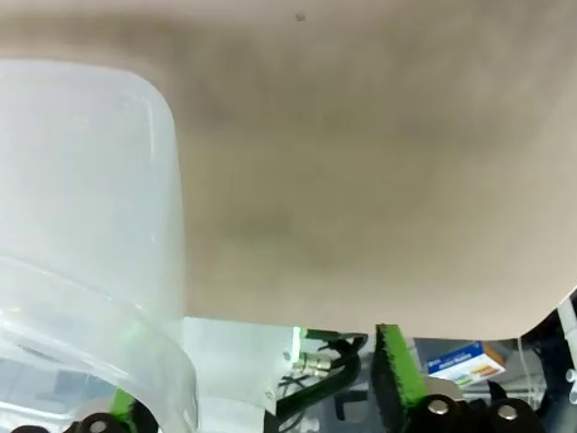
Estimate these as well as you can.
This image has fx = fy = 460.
closest to lens, the spot at (429,317) or the spot at (482,13) ... the spot at (482,13)
the spot at (217,364)/the spot at (206,77) farther from lens ... the spot at (217,364)
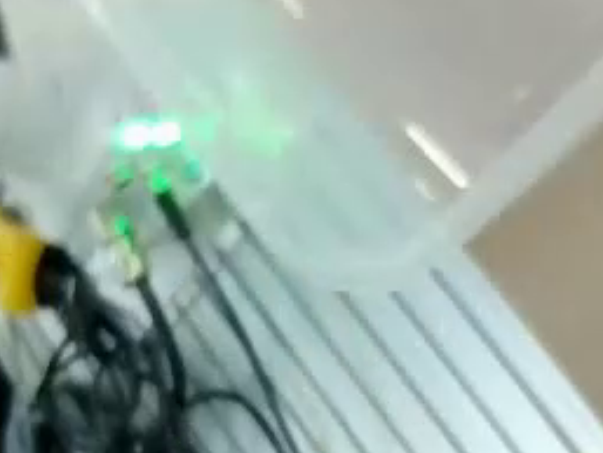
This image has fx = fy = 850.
closest to lens, the spot at (165,381) or the spot at (491,386) ... the spot at (491,386)
the spot at (256,22)/the spot at (554,29) farther from lens ... the spot at (256,22)
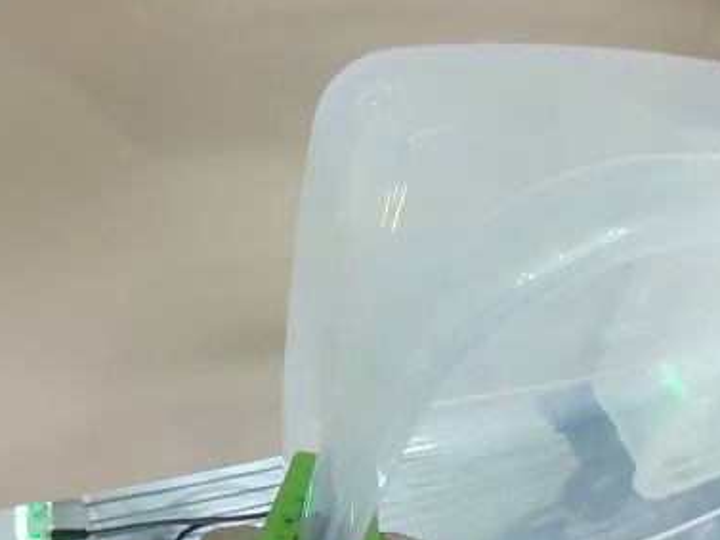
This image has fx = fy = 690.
closest to lens, the spot at (285,48) or the spot at (98,403) ... the spot at (285,48)
the spot at (193,336)/the spot at (249,75) farther from lens ... the spot at (193,336)
